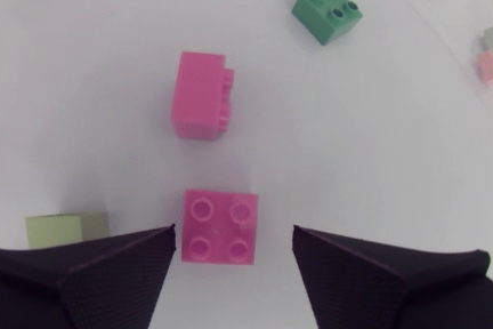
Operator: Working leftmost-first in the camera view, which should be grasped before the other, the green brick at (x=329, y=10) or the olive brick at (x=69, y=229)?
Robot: The olive brick
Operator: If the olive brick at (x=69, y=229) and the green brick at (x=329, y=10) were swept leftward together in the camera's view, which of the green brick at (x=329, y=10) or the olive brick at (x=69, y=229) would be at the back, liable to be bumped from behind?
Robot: The green brick
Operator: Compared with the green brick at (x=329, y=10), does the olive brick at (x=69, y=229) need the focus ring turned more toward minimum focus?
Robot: Yes
